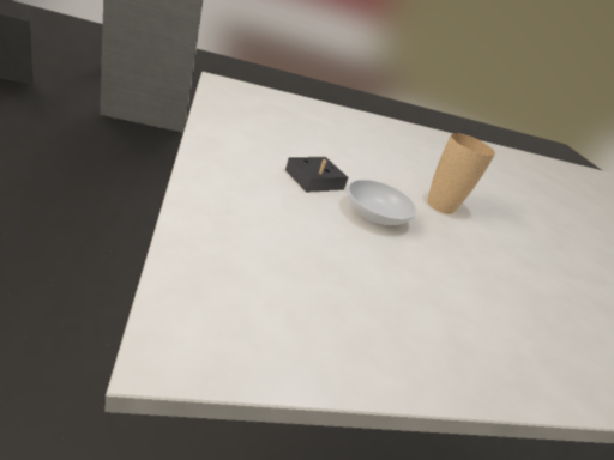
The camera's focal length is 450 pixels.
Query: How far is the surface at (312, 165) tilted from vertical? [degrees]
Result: 89
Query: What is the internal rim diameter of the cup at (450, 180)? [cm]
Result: 9.3
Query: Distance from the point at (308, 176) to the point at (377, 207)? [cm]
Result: 15.2
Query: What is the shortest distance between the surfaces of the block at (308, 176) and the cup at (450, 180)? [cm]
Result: 19.1
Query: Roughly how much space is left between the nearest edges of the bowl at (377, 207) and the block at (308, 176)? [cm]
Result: 2.1
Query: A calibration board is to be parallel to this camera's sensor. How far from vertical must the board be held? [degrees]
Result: 32
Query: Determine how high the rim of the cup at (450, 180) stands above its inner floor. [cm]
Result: 14.8
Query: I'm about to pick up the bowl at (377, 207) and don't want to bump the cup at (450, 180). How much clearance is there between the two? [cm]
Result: 9.1
